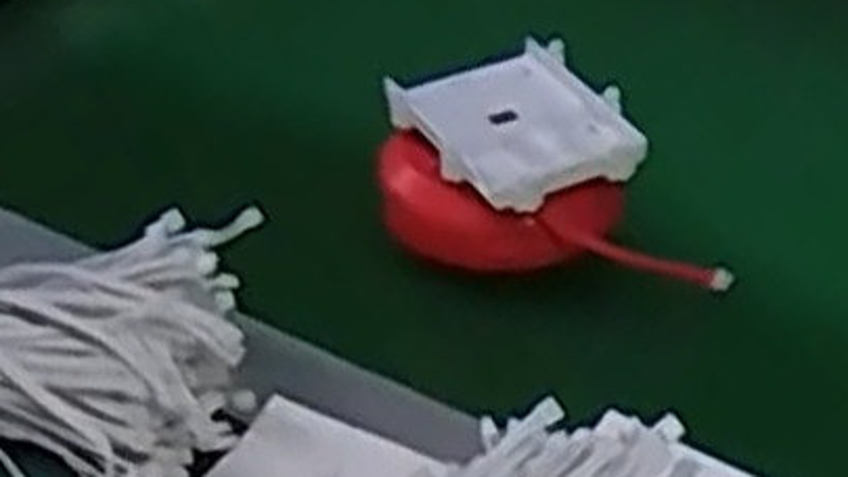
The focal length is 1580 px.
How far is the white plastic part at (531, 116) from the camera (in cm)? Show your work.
Opposite edges: (384, 81), (647, 154)
True size ≈ 9.6 cm
Size in pixels = √((647 − 384)² + (154 − 81)²) = 273 px
Depth = focal length × true size / size in pixels = 1580 × 9.6 / 273 = 55.6 cm
